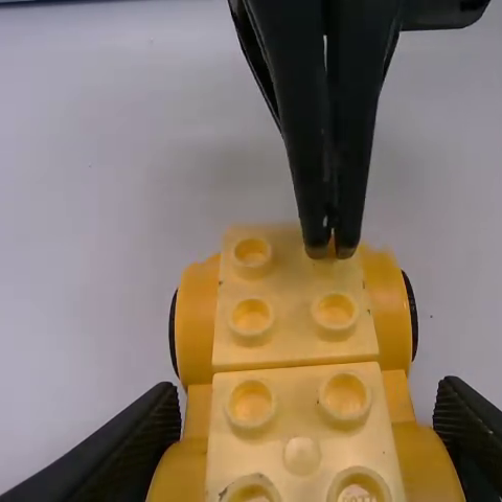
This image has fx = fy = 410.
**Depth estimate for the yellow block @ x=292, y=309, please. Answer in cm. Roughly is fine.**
Somewhere near 9 centimetres.

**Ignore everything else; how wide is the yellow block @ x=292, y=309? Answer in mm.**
Best guess: 32 millimetres.

